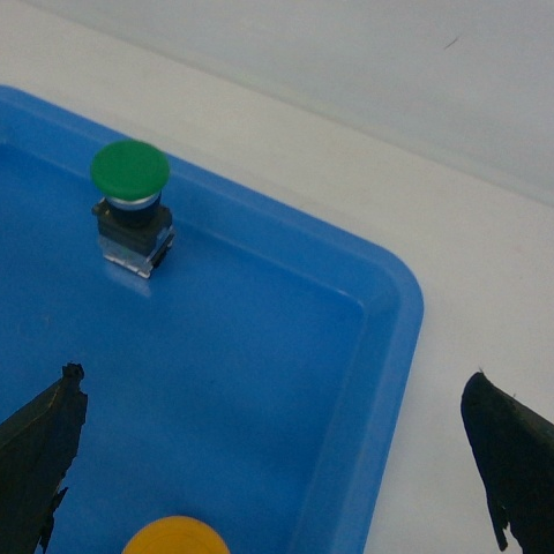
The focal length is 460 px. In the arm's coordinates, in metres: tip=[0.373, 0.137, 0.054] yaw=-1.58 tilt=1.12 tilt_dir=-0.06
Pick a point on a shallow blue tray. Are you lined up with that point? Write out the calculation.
Shallow blue tray: pixel (248, 369)
Going straight down, the gripper lands at: (217, 504)
Offset right in the picture ≈ 0.014 m
Offset up in the picture ≈ 0.069 m
Picture right, in the arm's axes = (cos(yaw), sin(yaw)) = (cos(-1.58), sin(-1.58)) = (-0.009, -1.000)
Picture up, in the arm's axes = (-sin(yaw), cos(yaw)) = (1.000, -0.009)
Move = offset right × picture right + offset up × picture up = 0.014 × (-0.009, -1.000) + 0.069 × (1.000, -0.009) = (0.069, -0.015) m
New position = tip + move = (0.373, 0.137) + (0.069, -0.015) = (0.442, 0.122) m
Distance to move = √(0.069² + (-0.015)²) = 0.071 m
Lined up (within 0.02 m)? 0.071 ≥ 0.02, so no
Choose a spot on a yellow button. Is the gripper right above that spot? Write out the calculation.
Yellow button: pixel (176, 533)
Going straight down, the gripper lands at: (217, 504)
Offset right in the picture ≈ -0.019 m
Offset up in the picture ≈ -0.015 m
Picture right, in the arm's axes = (cos(yaw), sin(yaw)) = (cos(-1.58), sin(-1.58)) = (-0.009, -1.000)
Picture up, in the arm's axes = (-sin(yaw), cos(yaw)) = (1.000, -0.009)
Move = offset right × picture right + offset up × picture up = -0.019 × (-0.009, -1.000) + (-0.015) × (1.000, -0.009) = (-0.015, 0.019) m
New position = tip + move = (0.373, 0.137) + (-0.015, 0.019) = (0.358, 0.156) m
Distance to move = √((-0.015)² + 0.019²) = 0.024 m
Lined up (within 0.02 m)? 0.024 ≥ 0.02, so no
